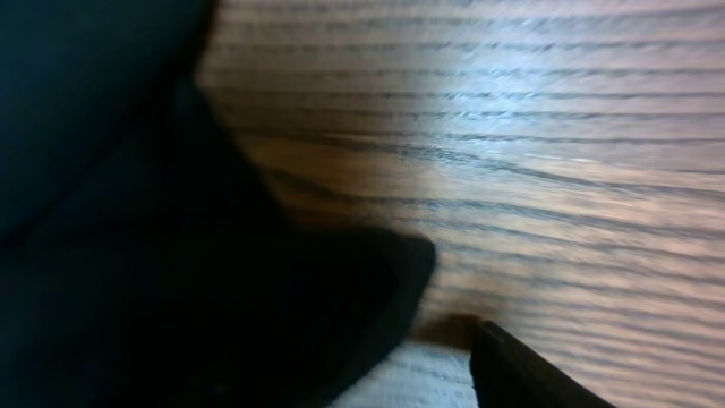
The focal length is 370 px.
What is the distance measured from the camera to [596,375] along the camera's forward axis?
0.326ft

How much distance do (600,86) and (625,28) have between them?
0.045 ft

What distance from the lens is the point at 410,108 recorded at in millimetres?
89

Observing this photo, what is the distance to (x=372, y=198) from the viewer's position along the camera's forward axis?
9.3 centimetres

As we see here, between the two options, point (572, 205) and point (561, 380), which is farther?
point (572, 205)

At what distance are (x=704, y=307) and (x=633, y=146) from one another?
0.047 meters

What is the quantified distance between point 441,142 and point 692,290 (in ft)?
0.250

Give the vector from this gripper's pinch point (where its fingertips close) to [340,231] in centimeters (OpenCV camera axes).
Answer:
(-0.5, -2.7, 0.0)

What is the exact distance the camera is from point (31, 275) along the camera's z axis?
0.100 meters

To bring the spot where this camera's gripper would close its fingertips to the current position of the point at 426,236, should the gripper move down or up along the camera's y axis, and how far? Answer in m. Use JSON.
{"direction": "up", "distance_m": 0.026}

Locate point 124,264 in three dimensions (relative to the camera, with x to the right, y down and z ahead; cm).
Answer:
(-6.5, 1.6, 10.0)

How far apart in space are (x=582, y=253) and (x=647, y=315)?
0.025 metres

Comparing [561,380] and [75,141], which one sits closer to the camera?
[561,380]

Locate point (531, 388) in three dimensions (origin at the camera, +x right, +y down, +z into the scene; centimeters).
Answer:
(3.0, 3.2, 6.4)

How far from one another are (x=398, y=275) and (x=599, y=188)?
2.16 inches

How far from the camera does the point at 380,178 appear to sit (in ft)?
0.303

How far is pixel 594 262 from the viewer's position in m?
0.094

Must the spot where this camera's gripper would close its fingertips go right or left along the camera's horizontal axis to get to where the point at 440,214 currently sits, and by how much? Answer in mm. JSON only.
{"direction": "right", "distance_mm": 20}

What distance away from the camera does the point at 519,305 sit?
0.097 metres

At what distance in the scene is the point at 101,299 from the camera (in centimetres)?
10.1

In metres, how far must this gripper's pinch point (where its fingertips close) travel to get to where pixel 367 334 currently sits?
0.004

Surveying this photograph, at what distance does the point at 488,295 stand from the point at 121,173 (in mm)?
102

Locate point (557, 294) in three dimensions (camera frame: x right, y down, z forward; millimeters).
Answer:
(51, 23, 96)

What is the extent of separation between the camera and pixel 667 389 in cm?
9.9

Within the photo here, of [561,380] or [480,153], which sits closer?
[561,380]
